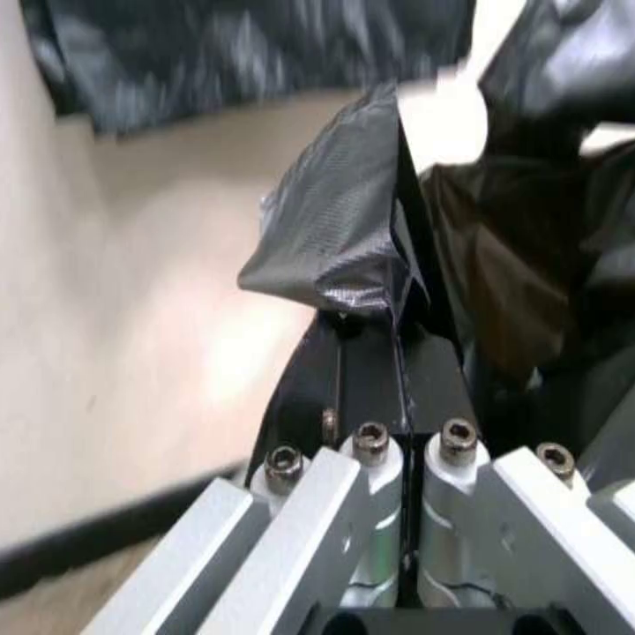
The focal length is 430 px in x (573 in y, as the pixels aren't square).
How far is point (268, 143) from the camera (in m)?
0.41
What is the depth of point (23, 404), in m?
0.41
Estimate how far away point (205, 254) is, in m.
0.42
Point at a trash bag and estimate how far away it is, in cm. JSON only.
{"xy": [146, 63], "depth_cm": 28.4}
